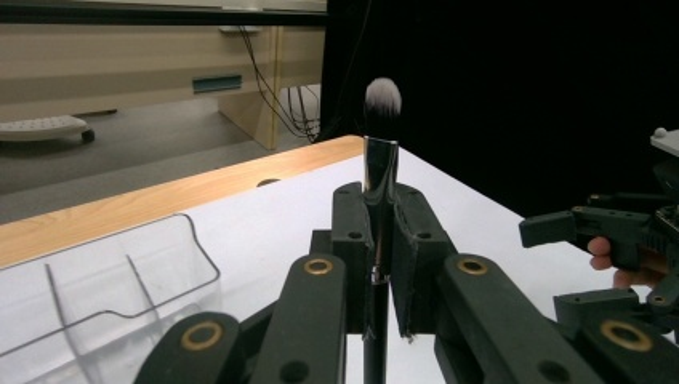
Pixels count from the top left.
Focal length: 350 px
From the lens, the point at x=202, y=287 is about 226 millimetres away.
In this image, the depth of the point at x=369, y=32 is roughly 1391 millimetres.
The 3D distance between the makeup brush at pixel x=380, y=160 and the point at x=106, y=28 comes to 1400 millimetres.
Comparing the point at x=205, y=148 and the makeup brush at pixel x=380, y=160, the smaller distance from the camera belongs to the makeup brush at pixel x=380, y=160.
